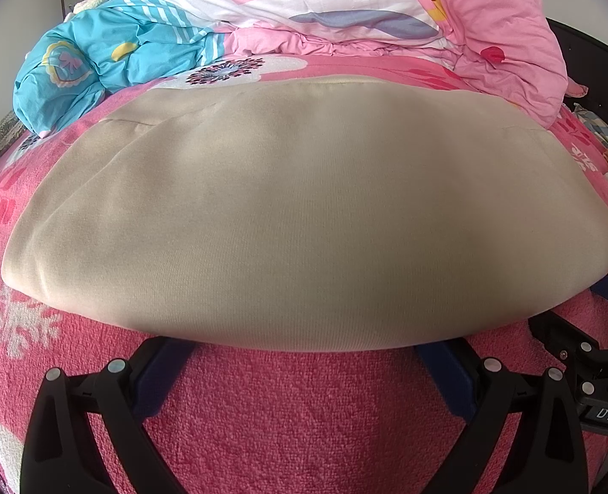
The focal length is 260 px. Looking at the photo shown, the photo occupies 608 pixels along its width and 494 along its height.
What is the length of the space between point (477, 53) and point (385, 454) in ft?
1.83

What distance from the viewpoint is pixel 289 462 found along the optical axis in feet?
0.22

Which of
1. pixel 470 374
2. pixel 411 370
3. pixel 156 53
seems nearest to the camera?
pixel 470 374

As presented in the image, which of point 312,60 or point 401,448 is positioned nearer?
point 401,448

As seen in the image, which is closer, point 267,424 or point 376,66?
point 267,424

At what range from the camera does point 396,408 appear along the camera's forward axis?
0.259 feet

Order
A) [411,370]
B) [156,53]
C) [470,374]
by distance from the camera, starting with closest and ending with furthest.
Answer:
[470,374], [411,370], [156,53]

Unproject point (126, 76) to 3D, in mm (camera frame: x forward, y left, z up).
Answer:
(315, 318, 303)

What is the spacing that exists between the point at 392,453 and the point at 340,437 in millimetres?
21

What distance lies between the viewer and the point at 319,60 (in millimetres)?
332

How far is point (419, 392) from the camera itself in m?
0.08

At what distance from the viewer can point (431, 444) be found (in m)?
0.07

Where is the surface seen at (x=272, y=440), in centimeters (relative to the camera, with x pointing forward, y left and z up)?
(7.2, 1.1, -6.6)

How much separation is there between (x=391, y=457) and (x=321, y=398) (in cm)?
3.6

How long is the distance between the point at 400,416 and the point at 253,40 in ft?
1.71

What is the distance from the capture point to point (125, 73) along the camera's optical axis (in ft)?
1.01

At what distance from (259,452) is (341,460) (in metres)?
0.03

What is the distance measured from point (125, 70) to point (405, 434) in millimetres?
566

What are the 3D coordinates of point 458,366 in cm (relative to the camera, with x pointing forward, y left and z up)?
(6.7, -4.8, -3.8)

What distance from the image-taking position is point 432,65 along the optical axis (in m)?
0.37

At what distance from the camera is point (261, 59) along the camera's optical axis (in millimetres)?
339

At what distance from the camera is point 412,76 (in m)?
0.31

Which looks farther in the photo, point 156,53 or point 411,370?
point 156,53
